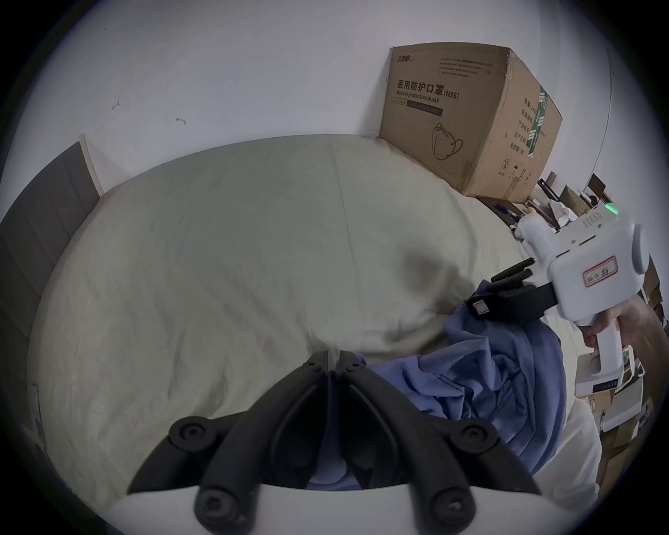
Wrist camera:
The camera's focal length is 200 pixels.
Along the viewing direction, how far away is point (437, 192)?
Somewhere near 456 millimetres.

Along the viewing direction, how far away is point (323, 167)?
Somewhere near 479 millimetres.

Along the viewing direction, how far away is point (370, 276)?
Somewhere near 253 millimetres.

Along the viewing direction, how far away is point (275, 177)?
Somewhere near 427 millimetres.

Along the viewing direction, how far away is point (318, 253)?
Somewhere near 272 millimetres.

